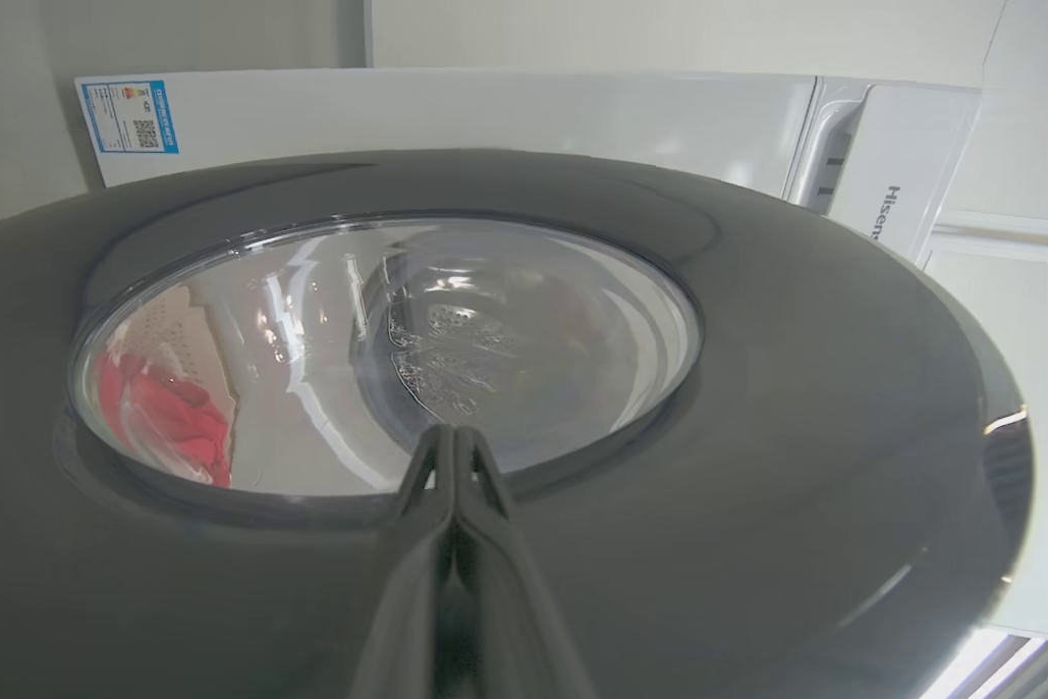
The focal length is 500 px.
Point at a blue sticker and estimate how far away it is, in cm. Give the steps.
Position in the image: (127, 108)
Edges: (128, 81), (131, 151)
Apparent span = √((131 − 128)² + (151 − 81)²) = 70 px
Actual span ≈ 6.2 cm
Distance = focal length × actual span / apparent span = 500 × 6.2 / 70 = 44.3 cm
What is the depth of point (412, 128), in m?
0.400
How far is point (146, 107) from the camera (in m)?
0.447
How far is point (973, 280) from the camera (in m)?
0.584
